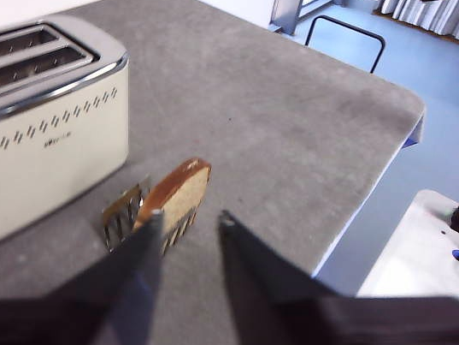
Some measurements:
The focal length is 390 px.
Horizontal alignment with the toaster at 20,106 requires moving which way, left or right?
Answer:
left
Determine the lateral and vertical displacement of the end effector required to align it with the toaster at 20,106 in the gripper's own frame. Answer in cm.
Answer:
left by 16.0, then down by 2.2
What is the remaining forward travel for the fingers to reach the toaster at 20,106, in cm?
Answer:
23.9
